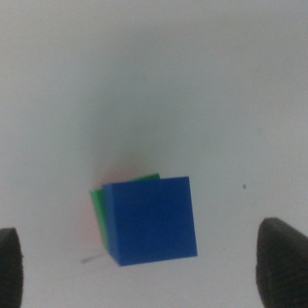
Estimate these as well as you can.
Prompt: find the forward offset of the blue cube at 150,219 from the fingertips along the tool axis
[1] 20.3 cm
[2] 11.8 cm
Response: [2] 11.8 cm

